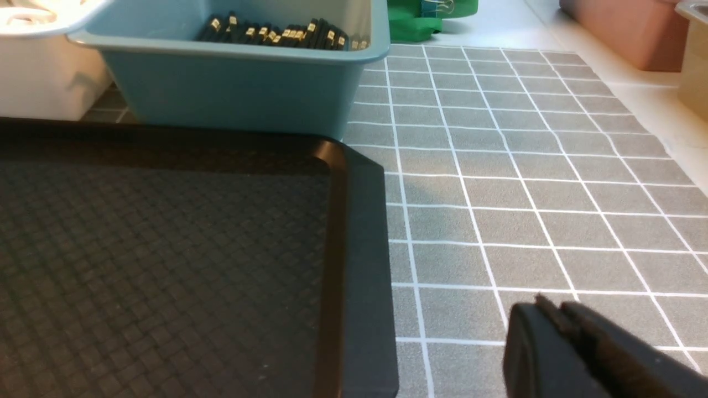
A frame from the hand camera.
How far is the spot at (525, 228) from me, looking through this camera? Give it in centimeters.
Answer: 37.7
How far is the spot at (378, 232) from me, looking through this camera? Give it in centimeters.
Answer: 30.7
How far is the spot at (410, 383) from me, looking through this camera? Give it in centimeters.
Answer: 26.7
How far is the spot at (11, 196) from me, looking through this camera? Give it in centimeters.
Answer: 34.9
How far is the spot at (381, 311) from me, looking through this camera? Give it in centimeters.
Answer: 26.0
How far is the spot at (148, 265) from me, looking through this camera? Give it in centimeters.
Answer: 30.5
